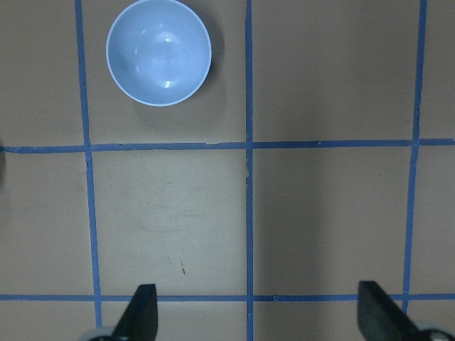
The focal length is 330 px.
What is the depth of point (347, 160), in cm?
48.6
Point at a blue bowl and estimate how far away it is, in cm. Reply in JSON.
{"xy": [158, 49], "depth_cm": 46.4}
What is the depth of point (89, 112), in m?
0.488
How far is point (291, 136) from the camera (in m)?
0.484
